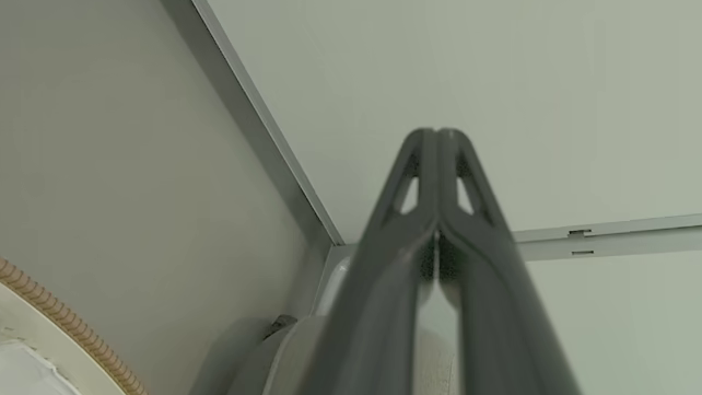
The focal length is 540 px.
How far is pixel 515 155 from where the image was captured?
0.74 meters

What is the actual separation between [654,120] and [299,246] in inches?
24.73

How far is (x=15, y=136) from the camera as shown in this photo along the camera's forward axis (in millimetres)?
563

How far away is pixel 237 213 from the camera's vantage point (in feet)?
2.84

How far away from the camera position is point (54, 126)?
602mm

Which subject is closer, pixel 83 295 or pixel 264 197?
pixel 83 295

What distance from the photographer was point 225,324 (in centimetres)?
80.7

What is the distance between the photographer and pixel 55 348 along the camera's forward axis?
0.41 m

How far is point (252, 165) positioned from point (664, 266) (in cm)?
68.6

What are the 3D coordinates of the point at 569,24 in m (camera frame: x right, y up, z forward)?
(0.262, 0.207, 0.599)

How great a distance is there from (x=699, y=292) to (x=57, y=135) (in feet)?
3.05

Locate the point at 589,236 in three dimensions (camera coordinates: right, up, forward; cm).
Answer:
(37.5, -6.3, 80.1)

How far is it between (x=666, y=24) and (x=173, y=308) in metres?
0.70

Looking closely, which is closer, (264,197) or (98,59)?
(98,59)

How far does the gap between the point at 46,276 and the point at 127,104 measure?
0.23 m

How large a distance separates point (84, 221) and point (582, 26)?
2.005ft

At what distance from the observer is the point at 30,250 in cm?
56.1

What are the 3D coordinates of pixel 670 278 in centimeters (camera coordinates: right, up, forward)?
(51.3, -13.3, 80.4)

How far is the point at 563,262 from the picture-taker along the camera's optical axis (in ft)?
2.75

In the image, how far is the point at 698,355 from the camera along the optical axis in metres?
0.89

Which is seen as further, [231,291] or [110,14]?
[231,291]
